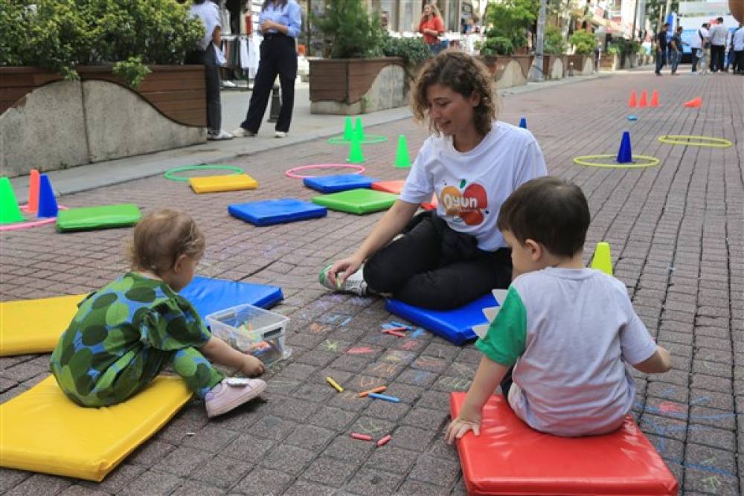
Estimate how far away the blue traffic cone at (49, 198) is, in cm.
595.7
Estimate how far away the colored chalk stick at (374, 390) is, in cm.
295.7
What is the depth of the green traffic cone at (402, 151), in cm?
849.2
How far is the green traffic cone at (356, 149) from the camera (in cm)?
891.4
